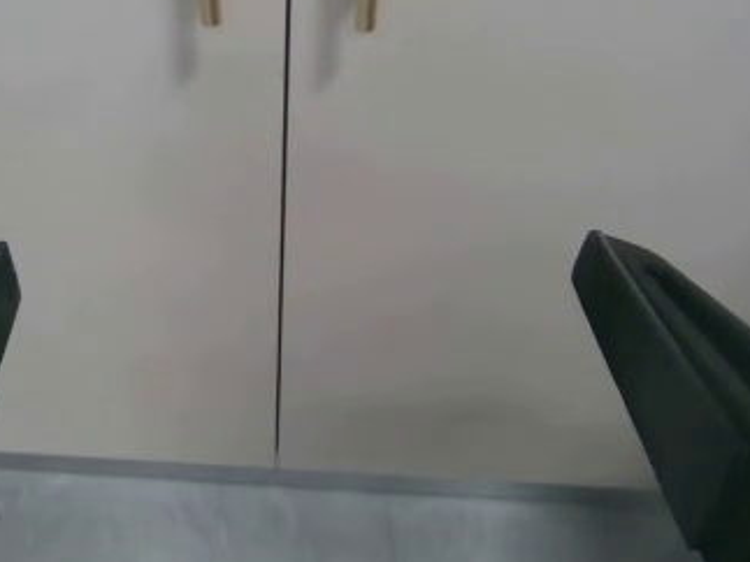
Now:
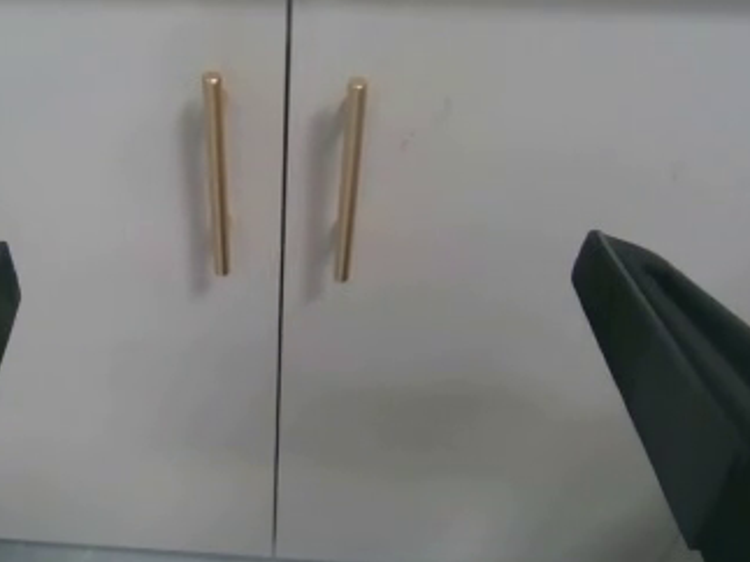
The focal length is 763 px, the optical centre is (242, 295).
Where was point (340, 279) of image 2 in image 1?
[363, 31]
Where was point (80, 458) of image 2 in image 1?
[45, 332]
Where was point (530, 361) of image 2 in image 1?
[593, 175]
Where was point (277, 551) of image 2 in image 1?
[280, 462]
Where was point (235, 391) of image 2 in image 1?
[230, 227]
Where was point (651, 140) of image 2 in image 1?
out of view
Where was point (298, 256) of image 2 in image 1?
[308, 12]
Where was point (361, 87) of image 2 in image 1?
out of view
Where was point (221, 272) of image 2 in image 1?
[211, 23]
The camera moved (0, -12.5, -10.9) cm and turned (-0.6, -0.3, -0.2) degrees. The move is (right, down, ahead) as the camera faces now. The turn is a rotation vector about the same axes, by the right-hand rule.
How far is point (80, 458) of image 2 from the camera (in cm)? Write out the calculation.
In image 1: (45, 332)
Lens distortion: small
Without the rotation = (45, 332) rotated by (0.6, 0.3, 0.2) degrees = (49, 323)
Disparity in y = 323 - 458 = -135 px
Pixels from centre = 323 - 295 = 28 px
Depth = (focal length * move down - pixels from centre * move ahead) / disparity = (763 * (-12.5) - 28 * (-10.9)) / (-135) = (-9537.5 - (-305.2)) / (-135) = -9232.3 / (-135) = 68.4 cm
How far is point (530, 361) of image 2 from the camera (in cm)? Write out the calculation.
In image 1: (593, 175)
Lens distortion: small
Without the rotation = (593, 175) rotated by (0.6, 0.3, 0.2) degrees = (599, 168)
Disparity in y = 168 - 361 = -193 px
Pixels from centre = 168 - 295 = -127 px
Depth = (focal length * move down - pixels from centre * move ahead) / disparity = (763 * (-12.5) - (-127) * (-10.9)) / (-193) = (-9537.5 - 1384.3) / (-193) = -10921.8 / (-193) = 56.6 cm
